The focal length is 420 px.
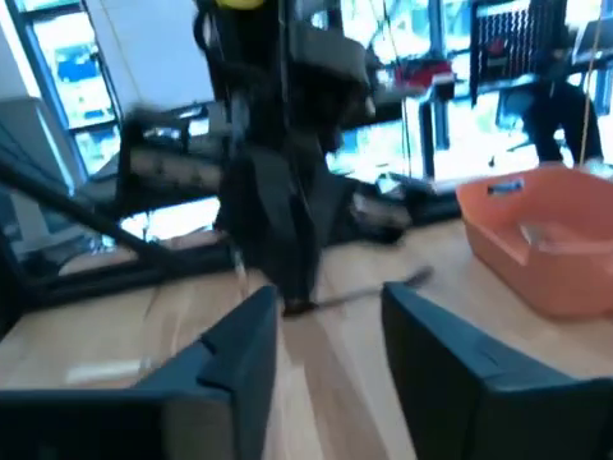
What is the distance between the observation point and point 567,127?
270.7 centimetres

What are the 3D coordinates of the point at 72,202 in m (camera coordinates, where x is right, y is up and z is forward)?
(-0.294, 0.034, 0.506)

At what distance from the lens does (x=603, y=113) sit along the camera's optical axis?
2.851 metres

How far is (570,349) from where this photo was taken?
0.346 meters

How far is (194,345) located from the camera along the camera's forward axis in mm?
70

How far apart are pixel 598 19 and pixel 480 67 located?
0.809 m

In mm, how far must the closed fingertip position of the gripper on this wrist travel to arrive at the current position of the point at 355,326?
321

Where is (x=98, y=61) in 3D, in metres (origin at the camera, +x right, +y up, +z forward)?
(-1.472, 1.190, 2.856)

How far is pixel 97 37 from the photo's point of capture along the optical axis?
2.732 m

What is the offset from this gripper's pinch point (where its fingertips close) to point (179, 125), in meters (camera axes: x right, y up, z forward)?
(-0.070, 0.070, 0.093)

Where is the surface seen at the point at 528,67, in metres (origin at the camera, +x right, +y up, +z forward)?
(1.103, 0.813, 2.089)

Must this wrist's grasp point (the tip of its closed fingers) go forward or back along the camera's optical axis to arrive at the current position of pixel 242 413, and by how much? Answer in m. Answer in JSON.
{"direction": "back", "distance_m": 0.047}

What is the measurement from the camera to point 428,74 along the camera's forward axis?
89.49 inches

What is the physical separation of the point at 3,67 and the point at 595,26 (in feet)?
11.683

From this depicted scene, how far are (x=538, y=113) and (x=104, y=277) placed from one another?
2.920 metres

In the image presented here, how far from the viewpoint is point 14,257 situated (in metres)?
0.533

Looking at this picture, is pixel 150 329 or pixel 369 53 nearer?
pixel 369 53

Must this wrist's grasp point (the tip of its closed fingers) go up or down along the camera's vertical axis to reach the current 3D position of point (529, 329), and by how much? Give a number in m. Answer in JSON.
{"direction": "down", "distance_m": 0.070}

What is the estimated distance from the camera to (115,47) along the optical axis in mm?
2740

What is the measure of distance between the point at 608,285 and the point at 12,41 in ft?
11.075

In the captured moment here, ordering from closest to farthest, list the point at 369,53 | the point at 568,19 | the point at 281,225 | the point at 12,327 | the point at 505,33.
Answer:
the point at 281,225, the point at 369,53, the point at 12,327, the point at 505,33, the point at 568,19

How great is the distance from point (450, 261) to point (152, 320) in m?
0.363

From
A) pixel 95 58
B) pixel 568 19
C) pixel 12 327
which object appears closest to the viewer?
pixel 12 327

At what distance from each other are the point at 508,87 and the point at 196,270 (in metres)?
2.106

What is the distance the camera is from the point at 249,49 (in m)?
0.253

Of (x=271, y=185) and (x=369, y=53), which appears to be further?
(x=369, y=53)

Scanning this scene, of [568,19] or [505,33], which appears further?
[568,19]
